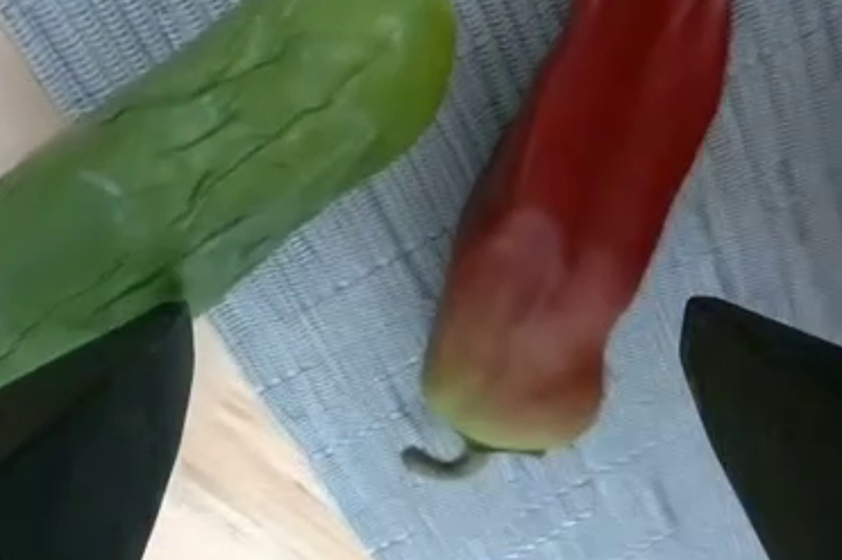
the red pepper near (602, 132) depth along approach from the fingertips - 1 inch.
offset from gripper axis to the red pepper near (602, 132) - Shift 2.9 cm right and 2.5 cm up.
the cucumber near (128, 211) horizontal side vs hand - Left.
